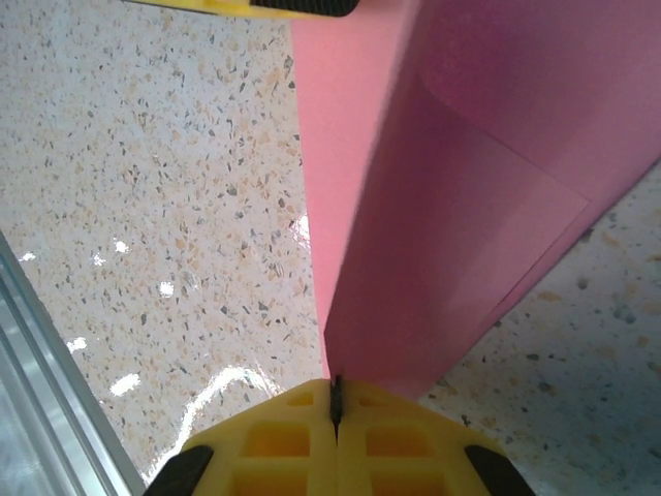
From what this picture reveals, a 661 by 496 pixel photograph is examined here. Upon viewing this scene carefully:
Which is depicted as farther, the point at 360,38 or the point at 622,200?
the point at 360,38

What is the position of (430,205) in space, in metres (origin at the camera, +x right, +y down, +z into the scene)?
(0.022, -0.011, 0.093)

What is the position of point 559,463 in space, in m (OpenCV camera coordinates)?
(0.048, 0.044, 0.084)

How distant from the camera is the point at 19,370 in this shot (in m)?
0.24

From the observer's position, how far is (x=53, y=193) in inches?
7.72

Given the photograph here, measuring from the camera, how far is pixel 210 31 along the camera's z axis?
0.13 m

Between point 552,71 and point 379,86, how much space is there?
3.7 cm

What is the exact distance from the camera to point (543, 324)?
0.08 meters

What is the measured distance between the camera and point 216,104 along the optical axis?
12.9 cm

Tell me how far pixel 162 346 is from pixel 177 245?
42mm

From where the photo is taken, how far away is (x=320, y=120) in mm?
107

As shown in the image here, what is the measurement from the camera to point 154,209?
0.498 ft

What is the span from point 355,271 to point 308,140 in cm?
3.8

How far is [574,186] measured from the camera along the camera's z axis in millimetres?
77

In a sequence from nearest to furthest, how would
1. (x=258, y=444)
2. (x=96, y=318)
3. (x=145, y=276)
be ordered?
(x=258, y=444), (x=145, y=276), (x=96, y=318)

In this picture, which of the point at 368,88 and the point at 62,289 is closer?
the point at 368,88

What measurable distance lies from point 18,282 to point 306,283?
0.21 metres
